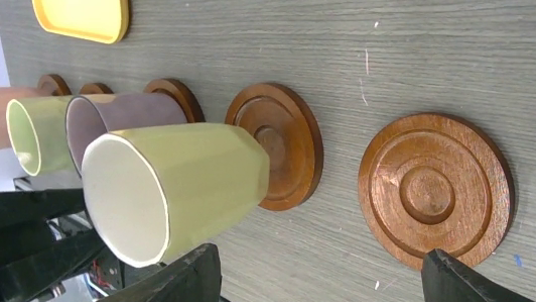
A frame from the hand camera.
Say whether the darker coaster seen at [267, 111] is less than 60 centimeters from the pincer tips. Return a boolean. True
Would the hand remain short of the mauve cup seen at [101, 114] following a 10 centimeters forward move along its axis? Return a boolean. True
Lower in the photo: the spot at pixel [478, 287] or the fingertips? The spot at pixel [478, 287] is lower in the photo.
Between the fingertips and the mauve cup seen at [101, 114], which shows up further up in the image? The mauve cup seen at [101, 114] is further up in the image.
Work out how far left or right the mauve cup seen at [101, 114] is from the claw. My estimate is 19.1 centimeters to the left.
